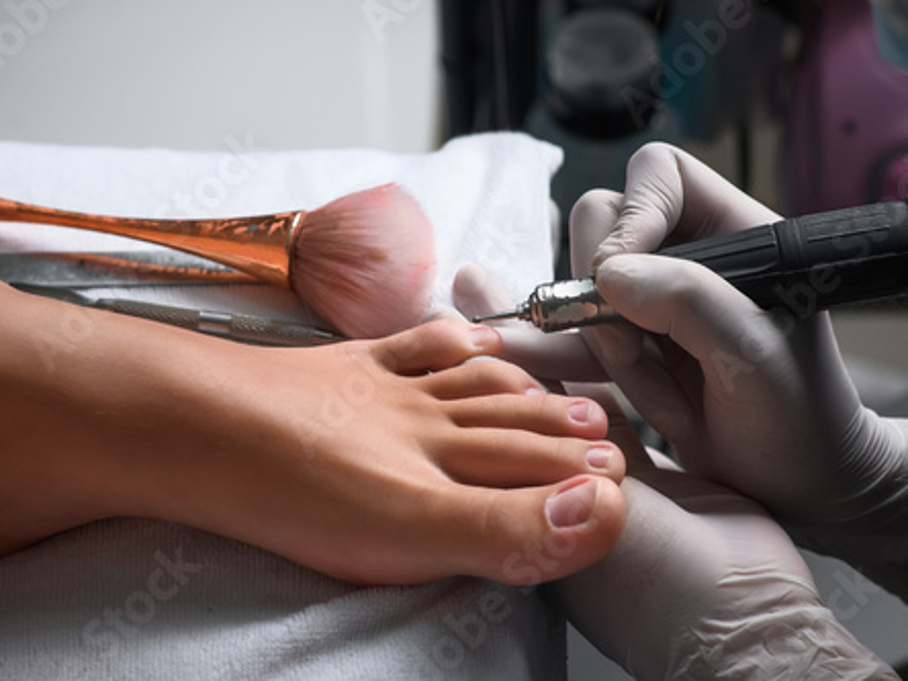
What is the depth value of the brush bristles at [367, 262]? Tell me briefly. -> The range from the camera to the brush bristles at [367, 262] is 0.458m.
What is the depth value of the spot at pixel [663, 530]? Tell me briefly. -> The range from the camera to the spot at pixel [663, 530] is 0.407m.
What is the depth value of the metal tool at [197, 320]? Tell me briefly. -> The range from the camera to the metal tool at [197, 320] is 0.454m.
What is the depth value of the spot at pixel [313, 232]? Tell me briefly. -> The range from the camera to the spot at pixel [313, 232] is 0.463m.
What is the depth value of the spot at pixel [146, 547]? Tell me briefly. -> The range from the camera to the spot at pixel [146, 547] is 0.411m.
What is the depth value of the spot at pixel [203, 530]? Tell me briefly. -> The range from the camera to the spot at pixel [203, 530] is 0.418m.
